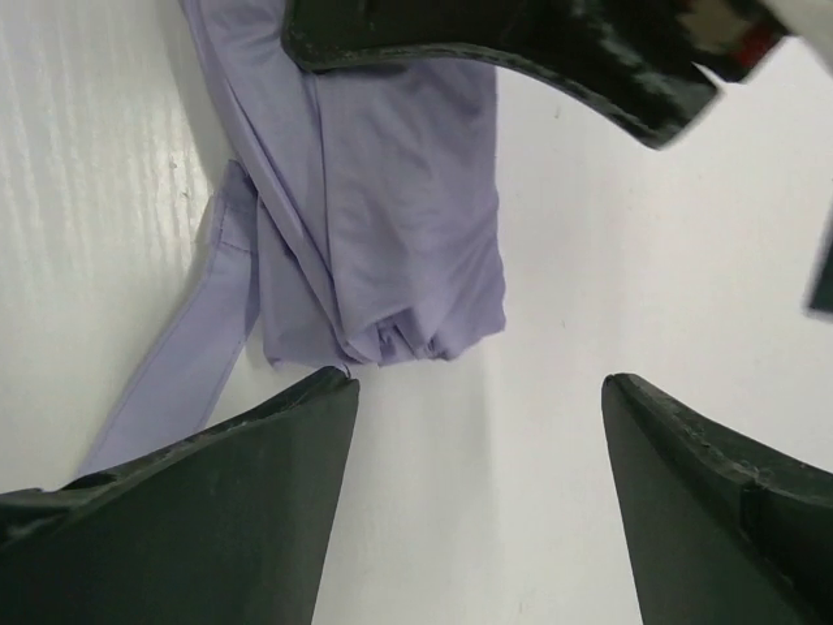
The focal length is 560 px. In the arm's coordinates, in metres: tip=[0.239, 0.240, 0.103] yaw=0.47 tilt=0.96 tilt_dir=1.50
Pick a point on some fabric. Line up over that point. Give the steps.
Fabric: at (355, 250)
Going straight down, the gripper lands at: (411, 358)
Gap right in the picture ≈ -0.016 m
Gap up in the picture ≈ 0.034 m
Picture right, in the arm's axes = (cos(yaw), sin(yaw)) = (cos(0.47), sin(0.47)) = (0.892, 0.453)
Picture up, in the arm's axes = (-sin(yaw), cos(yaw)) = (-0.453, 0.892)
Move = gap right * picture right + gap up * picture up = -0.016 * (0.892, 0.453) + 0.034 * (-0.453, 0.892) = (-0.030, 0.023) m
New position = tip + move = (0.239, 0.240) + (-0.030, 0.023) = (0.209, 0.263) m
Length of the move = sqrt((-0.030)^2 + 0.023^2) = 0.038 m
Lined up before moving (within 0.02 m)? 0.038 >= 0.02, so no
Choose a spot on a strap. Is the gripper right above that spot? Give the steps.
Strap: at (172, 393)
Going straight down, the gripper lands at: (411, 358)
Gap right in the picture ≈ -0.061 m
Gap up in the picture ≈ -0.016 m
Picture right, in the arm's axes = (cos(yaw), sin(yaw)) = (cos(0.47), sin(0.47)) = (0.892, 0.453)
Picture up, in the arm's axes = (-sin(yaw), cos(yaw)) = (-0.453, 0.892)
Move = gap right * picture right + gap up * picture up = -0.061 * (0.892, 0.453) + (-0.016) * (-0.453, 0.892) = (-0.047, -0.042) m
New position = tip + move = (0.239, 0.240) + (-0.047, -0.042) = (0.192, 0.198) m
Length of the move = sqrt((-0.047)^2 + (-0.042)^2) = 0.063 m
Lined up (within 0.02 m)? 0.063 >= 0.02, so no
